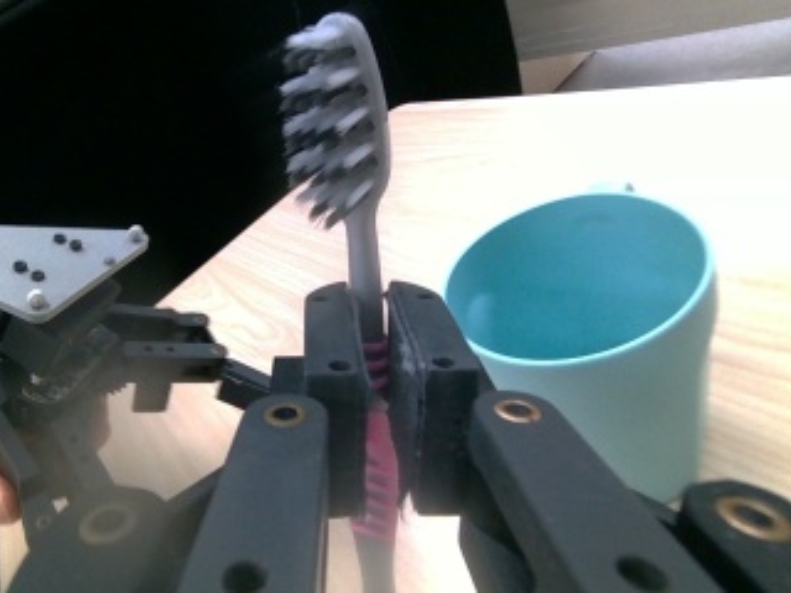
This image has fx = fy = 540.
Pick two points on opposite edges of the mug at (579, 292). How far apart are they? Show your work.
Physical size ~ 9.1 cm
Edge pixels: (493, 228), (703, 385)
Size in the image = sqrt((703 - 493)**2 + (385 - 228)**2) = 262 px
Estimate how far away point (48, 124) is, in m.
1.07
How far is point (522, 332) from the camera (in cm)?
23.8
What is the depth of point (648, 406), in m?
0.17
